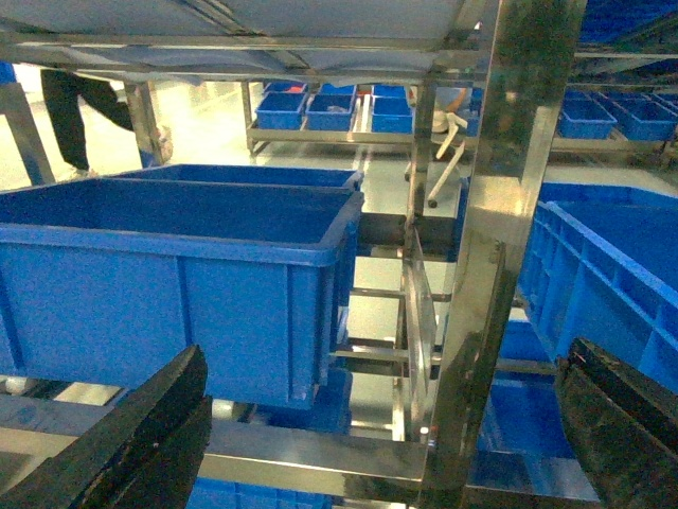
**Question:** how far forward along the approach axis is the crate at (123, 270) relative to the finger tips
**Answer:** 26.5cm

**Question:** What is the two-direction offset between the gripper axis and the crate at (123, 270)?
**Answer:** 21.3cm to the left / 13.6cm down

